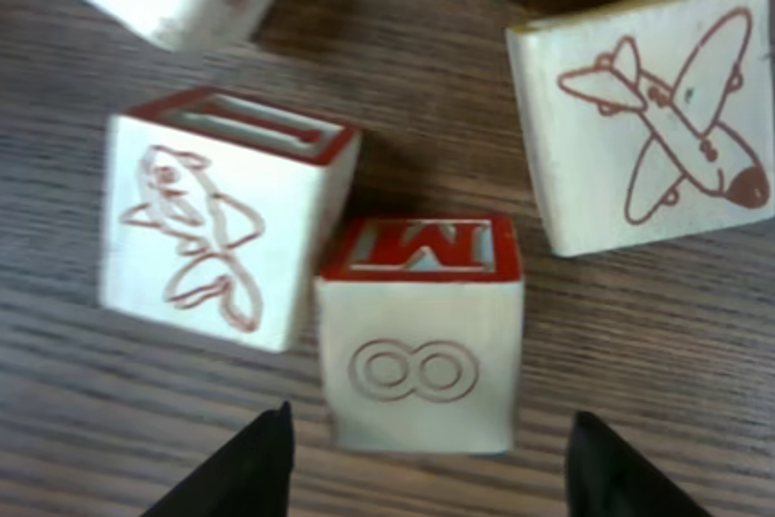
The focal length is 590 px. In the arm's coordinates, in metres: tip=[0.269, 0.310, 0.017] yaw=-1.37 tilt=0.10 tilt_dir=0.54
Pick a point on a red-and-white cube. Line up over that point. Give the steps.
Red-and-white cube: pixel (421, 280)
Spot straight below the gripper: (428, 439)
Offset right in the image ≈ -0.001 m
Offset up in the image ≈ 0.029 m
Image right, in the arm's axes = (cos(yaw), sin(yaw)) = (cos(-1.37), sin(-1.37)) = (0.199, -0.980)
Image up, in the arm's axes = (-sin(yaw), cos(yaw)) = (0.980, 0.199)
Move = offset right × image right + offset up × image up = -0.001 × (0.199, -0.980) + 0.029 × (0.980, 0.199) = (0.028, 0.007) m
New position = tip + move = (0.269, 0.310) + (0.028, 0.007) = (0.297, 0.317) m
Distance to move = √(0.028² + 0.007²) = 0.029 m
Lined up before the move (within 0.02 m)? 0.029 ≥ 0.02, so no
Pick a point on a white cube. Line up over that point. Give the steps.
White cube: pixel (231, 167)
Spot straight below the gripper: (428, 439)
Offset right in the image ≈ -0.027 m
Offset up in the image ≈ 0.045 m
Image right, in the arm's axes = (cos(yaw), sin(yaw)) = (cos(-1.37), sin(-1.37)) = (0.199, -0.980)
Image up, in the arm's axes = (-sin(yaw), cos(yaw)) = (0.980, 0.199)
Move = offset right × image right + offset up × image up = -0.027 × (0.199, -0.980) + 0.045 × (0.980, 0.199) = (0.039, 0.035) m
New position = tip + move = (0.269, 0.310) + (0.039, 0.035) = (0.308, 0.345) m
Distance to move = √(0.039² + 0.035²) = 0.052 m
Lined up before the move (within 0.02 m)? 0.052 ≥ 0.02, so no
